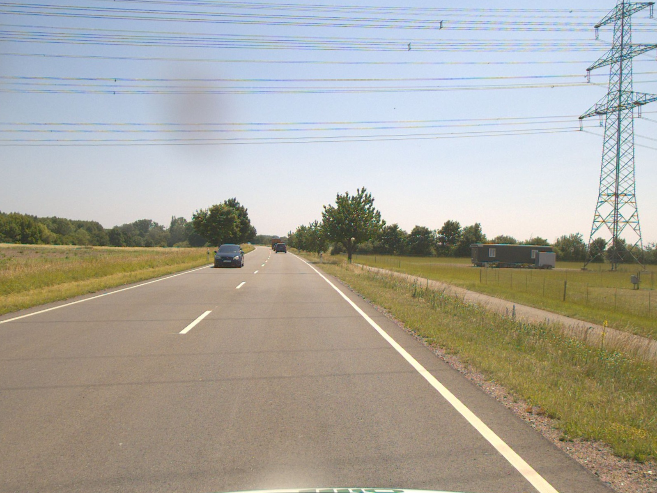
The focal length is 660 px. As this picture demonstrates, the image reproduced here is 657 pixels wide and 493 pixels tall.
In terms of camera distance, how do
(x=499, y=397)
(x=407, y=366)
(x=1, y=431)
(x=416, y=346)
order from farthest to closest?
(x=416, y=346) → (x=407, y=366) → (x=499, y=397) → (x=1, y=431)

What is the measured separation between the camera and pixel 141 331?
11.5 meters

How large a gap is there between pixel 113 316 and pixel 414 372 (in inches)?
320

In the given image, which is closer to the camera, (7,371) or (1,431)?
(1,431)

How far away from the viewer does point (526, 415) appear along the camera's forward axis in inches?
246

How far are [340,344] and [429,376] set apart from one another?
2622mm

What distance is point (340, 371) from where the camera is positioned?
8054 mm

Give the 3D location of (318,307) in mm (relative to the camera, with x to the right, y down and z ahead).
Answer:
(-267, 1441, 16518)

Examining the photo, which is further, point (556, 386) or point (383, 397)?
point (556, 386)

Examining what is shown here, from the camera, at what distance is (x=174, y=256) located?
4888 centimetres

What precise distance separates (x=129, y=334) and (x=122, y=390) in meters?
4.41

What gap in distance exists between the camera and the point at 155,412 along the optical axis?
611 cm

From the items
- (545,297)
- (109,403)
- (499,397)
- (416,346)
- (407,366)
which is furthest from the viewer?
(545,297)

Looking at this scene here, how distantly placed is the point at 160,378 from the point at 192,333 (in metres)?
4.00

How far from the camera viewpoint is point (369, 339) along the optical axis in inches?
427

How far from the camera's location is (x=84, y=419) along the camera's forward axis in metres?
5.76

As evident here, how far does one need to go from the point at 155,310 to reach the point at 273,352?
6526 millimetres

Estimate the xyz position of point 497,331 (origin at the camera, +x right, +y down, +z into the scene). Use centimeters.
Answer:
(335, 160, 1318)

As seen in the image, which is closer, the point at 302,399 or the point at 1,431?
the point at 1,431

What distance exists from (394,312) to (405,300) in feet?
12.2

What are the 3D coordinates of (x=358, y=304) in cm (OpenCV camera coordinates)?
(77, 144, 1719)

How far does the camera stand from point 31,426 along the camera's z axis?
218 inches

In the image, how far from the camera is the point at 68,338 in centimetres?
1058
